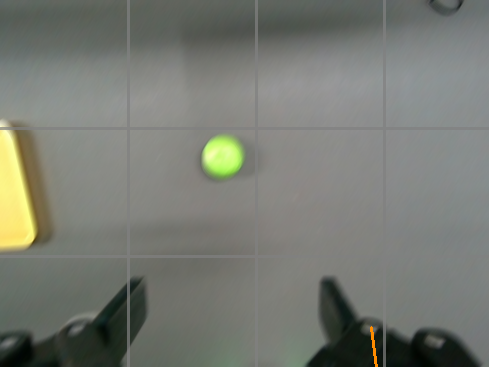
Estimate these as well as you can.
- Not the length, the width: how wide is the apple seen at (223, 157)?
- approx. 75 millimeters
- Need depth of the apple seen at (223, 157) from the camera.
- approx. 533 millimeters
